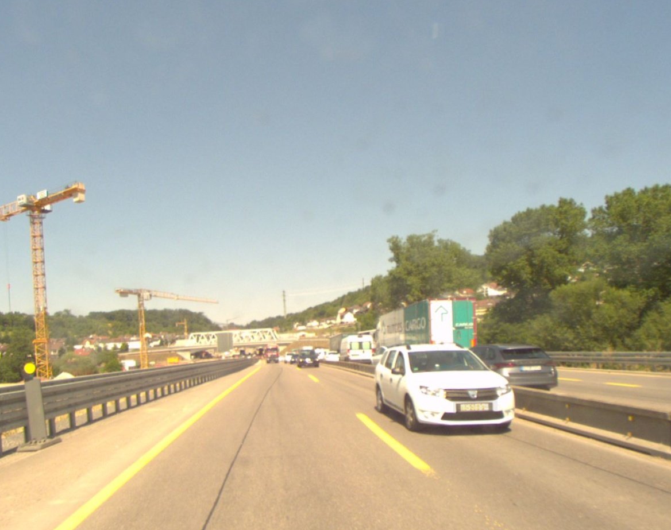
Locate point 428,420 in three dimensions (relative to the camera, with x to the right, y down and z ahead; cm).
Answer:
(185, 324, 1075)

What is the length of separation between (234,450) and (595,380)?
1588cm

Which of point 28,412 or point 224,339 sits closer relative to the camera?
point 28,412

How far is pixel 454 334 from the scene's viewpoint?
2935 cm

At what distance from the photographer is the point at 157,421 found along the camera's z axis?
11720mm

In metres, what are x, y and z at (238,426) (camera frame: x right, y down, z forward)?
(-2.15, 3.46, 10.68)

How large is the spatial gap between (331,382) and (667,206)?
77.6 meters

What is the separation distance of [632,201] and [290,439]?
3465 inches

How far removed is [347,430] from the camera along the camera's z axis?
958 cm

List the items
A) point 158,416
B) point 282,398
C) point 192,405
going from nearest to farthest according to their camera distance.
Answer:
point 158,416, point 192,405, point 282,398

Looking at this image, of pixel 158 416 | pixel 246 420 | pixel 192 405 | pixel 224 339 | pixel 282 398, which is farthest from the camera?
pixel 224 339

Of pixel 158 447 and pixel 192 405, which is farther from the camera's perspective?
pixel 192 405

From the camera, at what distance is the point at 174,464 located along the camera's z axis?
7068mm

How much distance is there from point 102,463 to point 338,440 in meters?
3.83

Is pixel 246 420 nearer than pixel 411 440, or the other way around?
pixel 411 440

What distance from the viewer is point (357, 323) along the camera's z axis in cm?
6819

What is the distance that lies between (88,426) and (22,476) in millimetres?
5130

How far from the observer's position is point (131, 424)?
11.3m

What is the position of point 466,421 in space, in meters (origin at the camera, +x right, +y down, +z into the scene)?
(2.53, 3.15, 10.44)

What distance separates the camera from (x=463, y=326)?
29555 millimetres

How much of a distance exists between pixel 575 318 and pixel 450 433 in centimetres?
7755

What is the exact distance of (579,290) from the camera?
258ft

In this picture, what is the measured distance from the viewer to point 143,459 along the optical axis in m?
7.39
